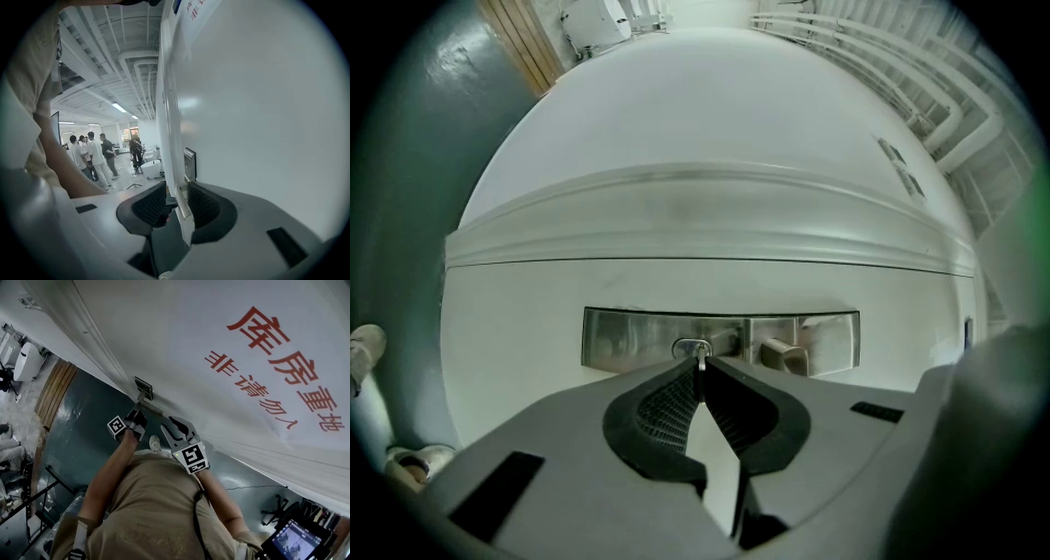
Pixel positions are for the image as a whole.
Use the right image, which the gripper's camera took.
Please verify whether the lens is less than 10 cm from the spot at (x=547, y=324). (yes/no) No
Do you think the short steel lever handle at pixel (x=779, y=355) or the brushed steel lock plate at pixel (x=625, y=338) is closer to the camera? The short steel lever handle
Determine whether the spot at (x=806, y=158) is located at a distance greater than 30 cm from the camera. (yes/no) No
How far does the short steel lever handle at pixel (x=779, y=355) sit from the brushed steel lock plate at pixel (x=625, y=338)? Approximately 14.0 cm
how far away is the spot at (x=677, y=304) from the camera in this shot Approximately 16.0 cm
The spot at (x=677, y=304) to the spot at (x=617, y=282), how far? Approximately 7.0 cm
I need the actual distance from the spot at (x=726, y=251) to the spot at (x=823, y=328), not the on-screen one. Approximately 13.3 cm
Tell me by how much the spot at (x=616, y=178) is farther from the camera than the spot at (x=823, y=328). Approximately 2.4 cm
